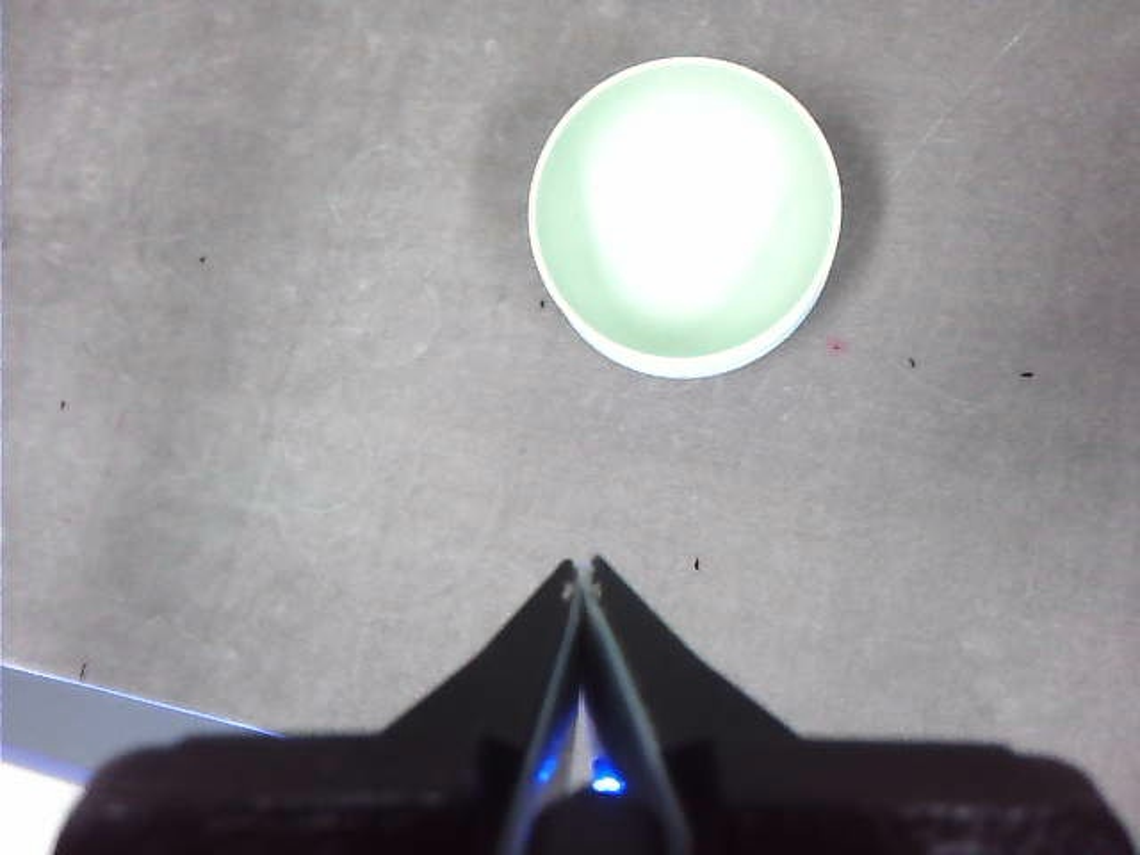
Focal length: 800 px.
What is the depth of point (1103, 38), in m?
0.425
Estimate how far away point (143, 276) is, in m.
0.492
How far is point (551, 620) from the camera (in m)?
0.106
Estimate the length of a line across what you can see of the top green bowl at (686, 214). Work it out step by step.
Physical size ≈ 13.8 cm
Opposite edges: (528, 218), (841, 218)
Apparent size = 841 − 528 = 313 px
